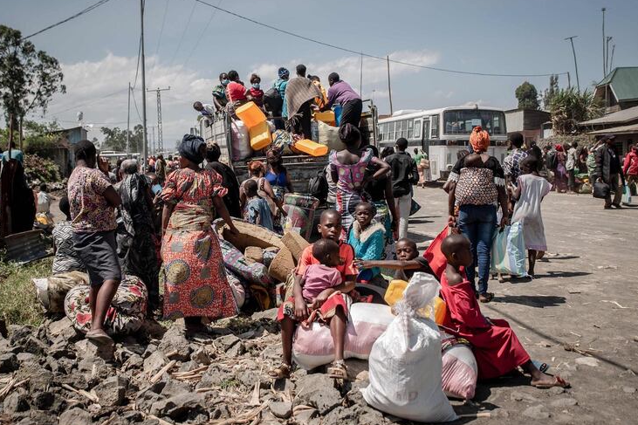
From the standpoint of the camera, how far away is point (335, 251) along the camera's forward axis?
13.5 ft

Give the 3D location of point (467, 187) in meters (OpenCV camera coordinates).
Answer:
(1.63, -0.28, 5.88)

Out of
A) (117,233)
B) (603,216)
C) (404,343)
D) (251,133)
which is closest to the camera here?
(404,343)

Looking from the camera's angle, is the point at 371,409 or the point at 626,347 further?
the point at 626,347

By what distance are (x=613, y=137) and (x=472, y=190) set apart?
32.0ft

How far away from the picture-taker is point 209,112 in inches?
510

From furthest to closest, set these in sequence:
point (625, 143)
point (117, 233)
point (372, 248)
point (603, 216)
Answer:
point (625, 143) → point (603, 216) → point (117, 233) → point (372, 248)

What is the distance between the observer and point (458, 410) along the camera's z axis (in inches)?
142

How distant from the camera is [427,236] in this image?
35.1 ft

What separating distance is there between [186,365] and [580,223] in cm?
1004

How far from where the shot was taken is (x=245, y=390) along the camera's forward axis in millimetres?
4030

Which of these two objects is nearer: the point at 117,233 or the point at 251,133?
the point at 117,233

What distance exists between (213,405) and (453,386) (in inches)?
65.5

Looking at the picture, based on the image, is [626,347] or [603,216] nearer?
[626,347]

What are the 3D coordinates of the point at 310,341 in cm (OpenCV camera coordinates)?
(-7, 97, 403)

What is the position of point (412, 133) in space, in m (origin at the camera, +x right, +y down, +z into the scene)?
(4.40, -3.75, 25.19)

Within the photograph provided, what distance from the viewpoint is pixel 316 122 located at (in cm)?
969

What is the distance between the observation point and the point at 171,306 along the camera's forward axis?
520 cm

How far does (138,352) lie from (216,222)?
2.05m

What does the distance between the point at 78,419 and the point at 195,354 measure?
1189mm

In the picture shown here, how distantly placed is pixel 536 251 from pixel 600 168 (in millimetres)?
8398

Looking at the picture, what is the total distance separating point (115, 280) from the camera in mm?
4787

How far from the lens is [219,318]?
18.1ft
